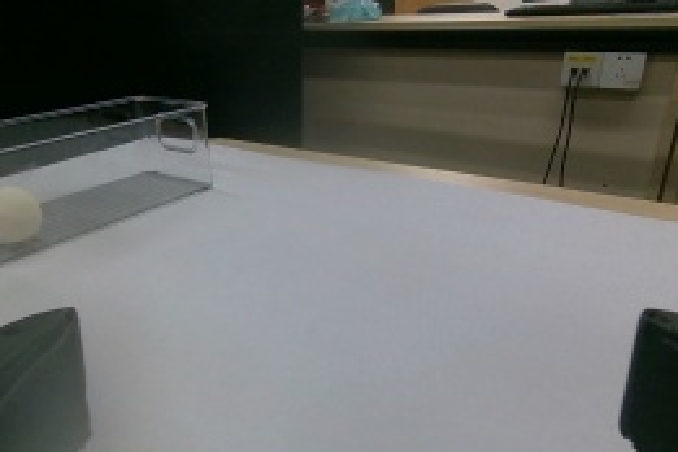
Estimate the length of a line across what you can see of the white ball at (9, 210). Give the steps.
Physical size ≈ 3.6 cm
Opposite edges: (9, 188), (9, 242)
Size in the image = 242 - 188 = 54 px
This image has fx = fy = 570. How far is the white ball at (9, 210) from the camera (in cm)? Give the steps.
Depth = focal length * physical size / size in the image = 570 * 3.6 / 54 = 38.0 cm
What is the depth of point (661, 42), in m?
1.280
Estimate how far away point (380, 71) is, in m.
1.720
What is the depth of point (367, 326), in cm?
28.5
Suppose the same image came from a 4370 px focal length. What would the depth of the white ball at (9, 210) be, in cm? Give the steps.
Depth = focal length * physical size / size in the image = 4370 * 3.6 / 54 = 291.3 cm
